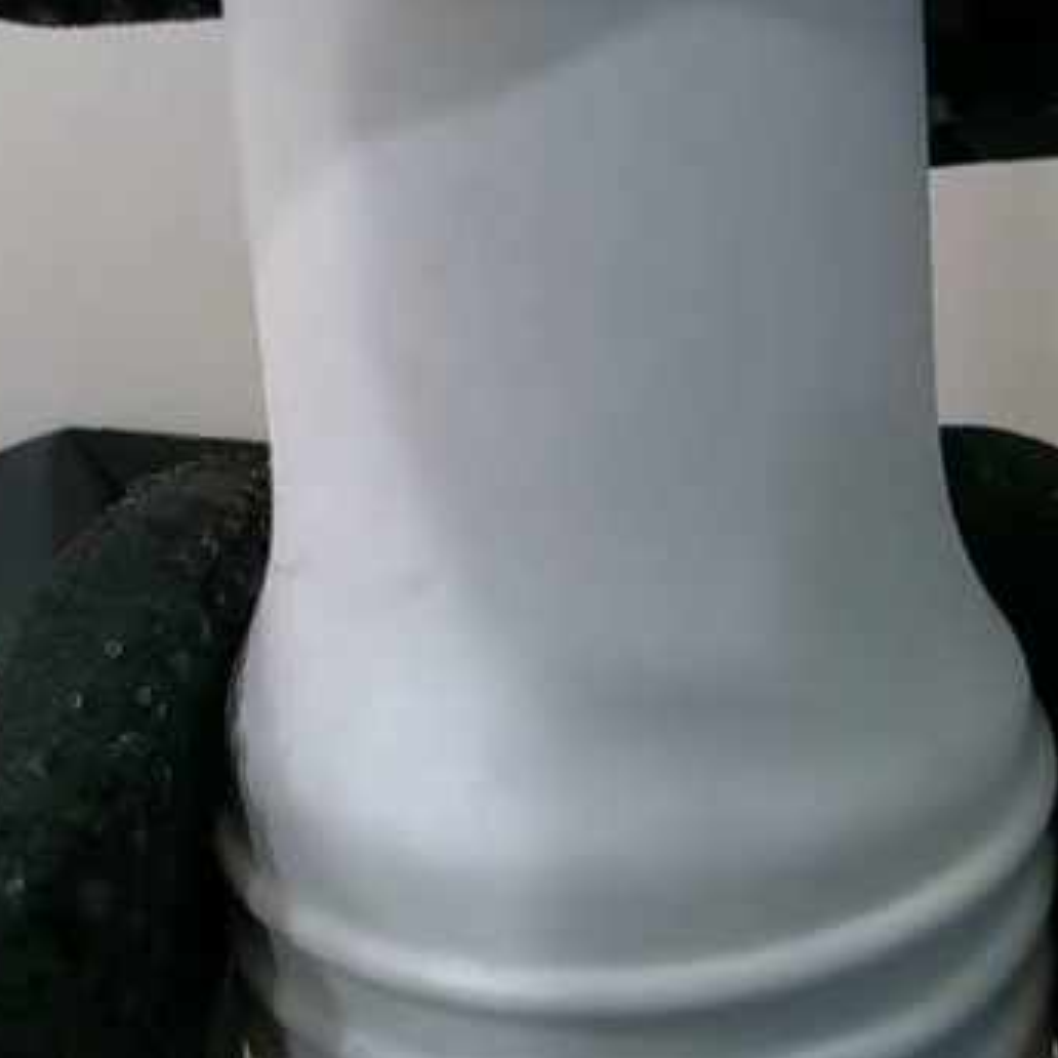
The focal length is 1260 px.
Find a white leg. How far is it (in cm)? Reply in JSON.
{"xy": [650, 773], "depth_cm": 5.7}
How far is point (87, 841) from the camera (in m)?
0.059
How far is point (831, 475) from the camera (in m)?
0.061
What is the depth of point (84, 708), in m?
0.064
